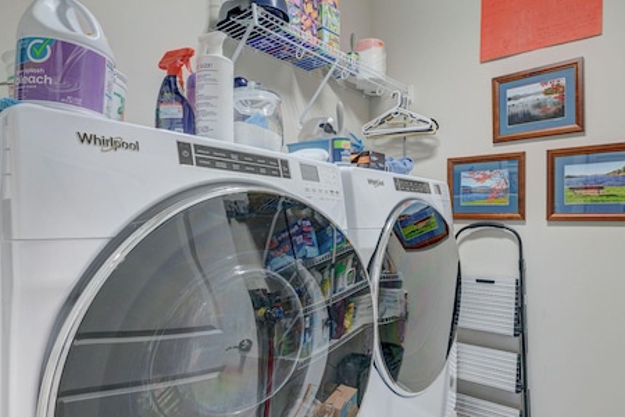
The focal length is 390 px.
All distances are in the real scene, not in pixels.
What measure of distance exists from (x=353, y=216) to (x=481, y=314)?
1.18 meters

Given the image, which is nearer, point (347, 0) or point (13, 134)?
point (13, 134)

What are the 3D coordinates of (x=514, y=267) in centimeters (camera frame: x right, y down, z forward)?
(100, 29, 181)

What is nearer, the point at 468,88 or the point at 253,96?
the point at 253,96

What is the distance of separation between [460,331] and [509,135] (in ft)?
3.38

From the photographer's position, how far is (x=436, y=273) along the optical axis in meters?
1.33

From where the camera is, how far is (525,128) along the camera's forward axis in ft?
5.82

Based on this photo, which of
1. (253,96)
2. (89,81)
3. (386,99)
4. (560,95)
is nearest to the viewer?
(89,81)

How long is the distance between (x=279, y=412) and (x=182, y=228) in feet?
1.50

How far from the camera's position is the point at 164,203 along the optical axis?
2.20 feet

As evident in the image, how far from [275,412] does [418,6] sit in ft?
7.28

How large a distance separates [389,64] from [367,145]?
0.50 m

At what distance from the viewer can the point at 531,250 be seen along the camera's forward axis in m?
1.76

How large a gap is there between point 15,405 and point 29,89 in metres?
0.46

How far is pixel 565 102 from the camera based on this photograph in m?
1.67

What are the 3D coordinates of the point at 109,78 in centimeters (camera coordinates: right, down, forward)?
(-35, -23, 74)

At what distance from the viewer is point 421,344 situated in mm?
1257

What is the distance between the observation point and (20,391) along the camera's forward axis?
0.53 m

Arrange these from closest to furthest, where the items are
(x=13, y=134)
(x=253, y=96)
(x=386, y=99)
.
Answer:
(x=13, y=134) < (x=253, y=96) < (x=386, y=99)

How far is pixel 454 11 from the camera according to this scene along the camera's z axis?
206 cm

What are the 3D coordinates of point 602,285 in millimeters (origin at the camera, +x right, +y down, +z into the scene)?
(1262, 336, 1543)

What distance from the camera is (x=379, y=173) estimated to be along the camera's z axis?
1155 mm

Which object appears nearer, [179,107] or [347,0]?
[179,107]
